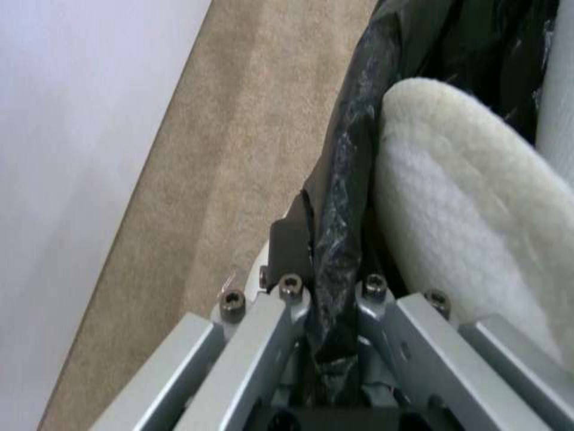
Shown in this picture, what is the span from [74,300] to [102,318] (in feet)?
0.158

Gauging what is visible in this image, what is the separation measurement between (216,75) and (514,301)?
2.297 feet

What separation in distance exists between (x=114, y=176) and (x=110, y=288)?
0.141 meters

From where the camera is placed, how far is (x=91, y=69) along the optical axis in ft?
1.286

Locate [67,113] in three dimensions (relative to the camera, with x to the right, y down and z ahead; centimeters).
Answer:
(-27.4, -9.7, 36.4)

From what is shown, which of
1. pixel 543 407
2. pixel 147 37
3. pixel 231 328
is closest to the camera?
pixel 543 407

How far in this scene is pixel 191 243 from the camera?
1.747ft

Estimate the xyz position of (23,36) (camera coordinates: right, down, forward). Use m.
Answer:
(-0.262, -0.134, 0.290)

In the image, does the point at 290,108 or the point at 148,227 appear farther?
the point at 290,108

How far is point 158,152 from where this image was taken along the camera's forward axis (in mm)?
596

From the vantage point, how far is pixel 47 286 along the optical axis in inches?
15.20

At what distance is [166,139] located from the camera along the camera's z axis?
0.610 meters

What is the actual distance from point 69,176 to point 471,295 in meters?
0.461

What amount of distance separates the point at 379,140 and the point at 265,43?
0.706 meters

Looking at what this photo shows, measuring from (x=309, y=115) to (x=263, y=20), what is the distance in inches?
10.82

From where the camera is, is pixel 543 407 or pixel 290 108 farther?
pixel 290 108

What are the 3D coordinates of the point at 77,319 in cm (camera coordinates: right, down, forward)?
(-32.9, 12.3, 45.7)

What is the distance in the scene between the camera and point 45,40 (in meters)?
0.313

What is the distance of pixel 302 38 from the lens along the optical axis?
0.777 metres

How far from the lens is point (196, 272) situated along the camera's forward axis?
516mm

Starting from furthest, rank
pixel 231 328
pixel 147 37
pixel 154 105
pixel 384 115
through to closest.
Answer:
pixel 154 105 > pixel 147 37 > pixel 384 115 > pixel 231 328

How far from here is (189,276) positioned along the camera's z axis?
20.12 inches

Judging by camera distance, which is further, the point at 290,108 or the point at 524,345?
the point at 290,108
